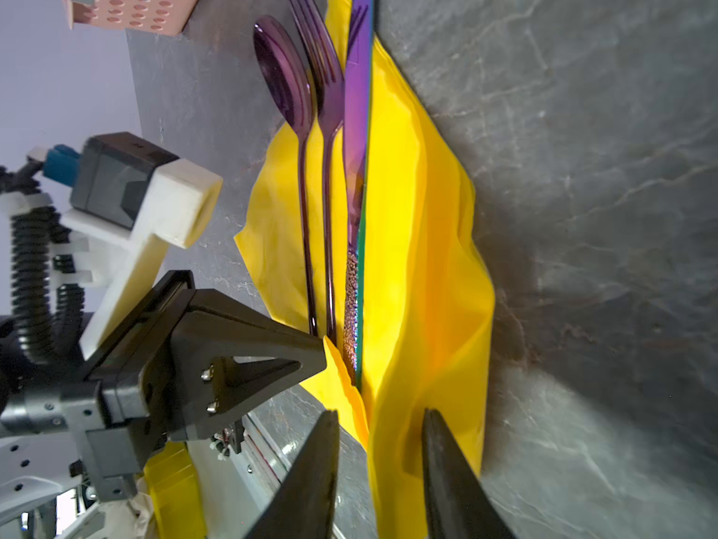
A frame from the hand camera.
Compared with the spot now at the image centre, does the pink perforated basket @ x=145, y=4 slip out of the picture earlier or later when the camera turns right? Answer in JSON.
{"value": "earlier"}
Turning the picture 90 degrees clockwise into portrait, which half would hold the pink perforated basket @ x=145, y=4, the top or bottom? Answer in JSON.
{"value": "top"}
